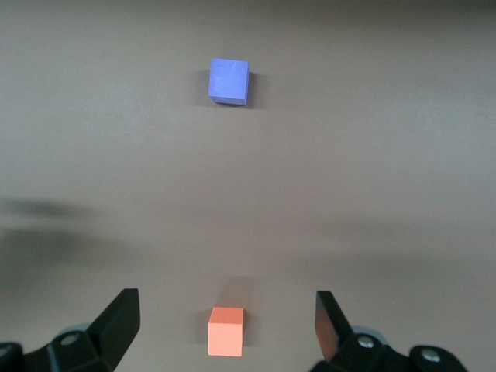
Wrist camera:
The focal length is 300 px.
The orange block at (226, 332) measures 64mm across.
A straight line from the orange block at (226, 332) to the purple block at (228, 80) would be 434mm long.
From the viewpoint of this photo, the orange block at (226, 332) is 534mm away.
